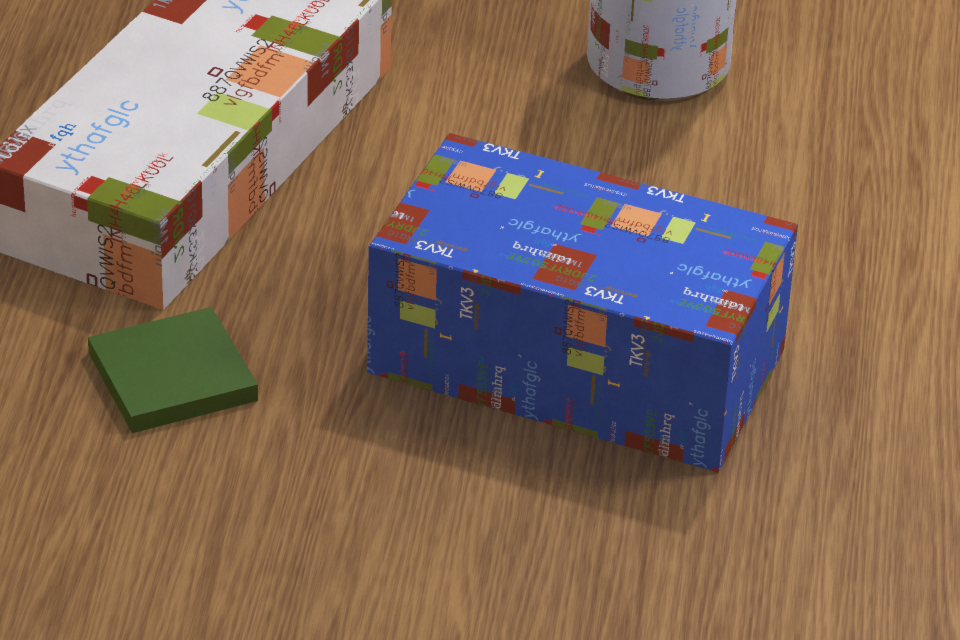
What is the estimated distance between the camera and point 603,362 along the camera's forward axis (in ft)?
4.518

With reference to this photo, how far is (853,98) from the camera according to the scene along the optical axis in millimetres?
1600

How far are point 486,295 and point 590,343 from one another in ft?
0.154

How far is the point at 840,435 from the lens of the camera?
1410 millimetres

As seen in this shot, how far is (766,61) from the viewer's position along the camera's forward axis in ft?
5.320

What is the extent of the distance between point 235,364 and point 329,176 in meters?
0.150

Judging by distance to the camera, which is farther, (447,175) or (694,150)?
(694,150)

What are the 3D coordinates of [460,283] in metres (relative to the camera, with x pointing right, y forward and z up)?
(-0.008, 1.382, 0.015)

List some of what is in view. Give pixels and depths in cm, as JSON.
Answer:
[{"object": "tile", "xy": [172, 369], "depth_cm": 141.6}]

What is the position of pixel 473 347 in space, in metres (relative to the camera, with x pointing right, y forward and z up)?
(-0.003, 1.400, -0.011)

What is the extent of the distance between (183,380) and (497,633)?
7.46 inches

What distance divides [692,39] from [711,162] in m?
0.059

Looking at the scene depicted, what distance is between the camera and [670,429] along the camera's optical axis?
4.543 ft

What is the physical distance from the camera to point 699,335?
4.428 ft

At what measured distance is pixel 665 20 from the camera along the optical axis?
1.557m

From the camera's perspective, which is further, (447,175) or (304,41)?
(304,41)

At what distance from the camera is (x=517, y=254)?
1.386m

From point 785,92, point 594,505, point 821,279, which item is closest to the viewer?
point 594,505
